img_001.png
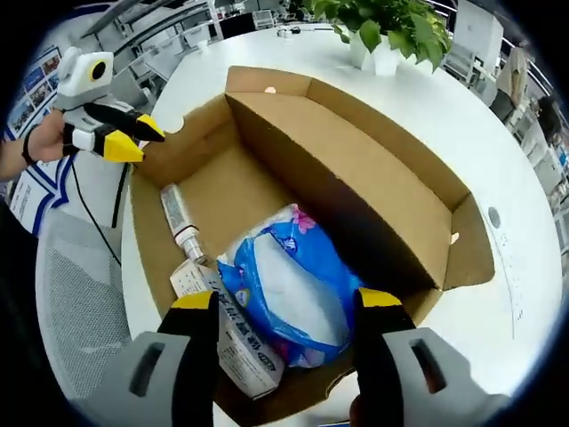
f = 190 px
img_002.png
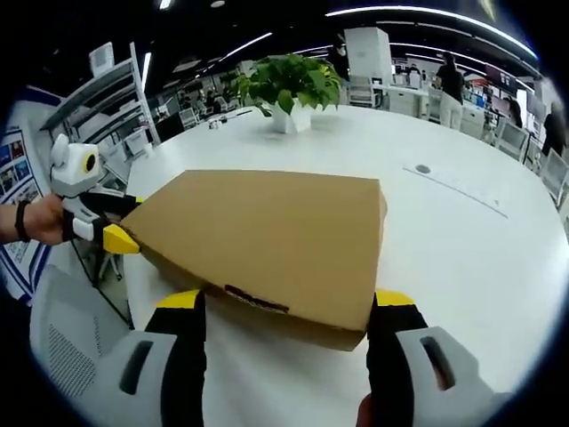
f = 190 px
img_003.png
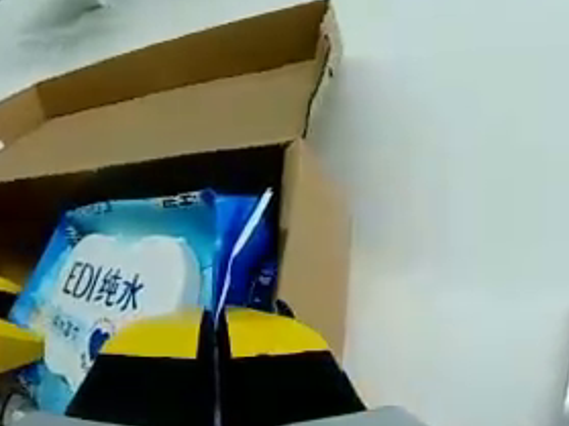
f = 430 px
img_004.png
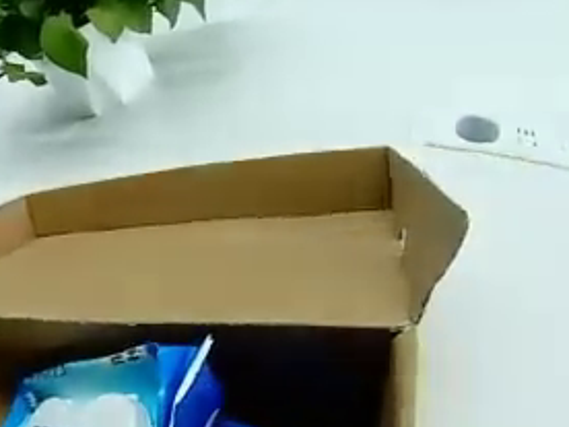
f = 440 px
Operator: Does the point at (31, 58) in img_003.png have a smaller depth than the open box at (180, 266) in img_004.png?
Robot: nope
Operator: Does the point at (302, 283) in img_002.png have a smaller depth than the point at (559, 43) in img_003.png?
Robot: yep
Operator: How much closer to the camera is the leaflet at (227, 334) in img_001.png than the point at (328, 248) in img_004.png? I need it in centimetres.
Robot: 11.2
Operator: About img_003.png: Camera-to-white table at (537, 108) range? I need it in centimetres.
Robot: 22.2
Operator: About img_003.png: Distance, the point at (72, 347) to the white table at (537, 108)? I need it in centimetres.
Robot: 27.3
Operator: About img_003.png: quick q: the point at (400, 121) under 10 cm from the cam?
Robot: nope
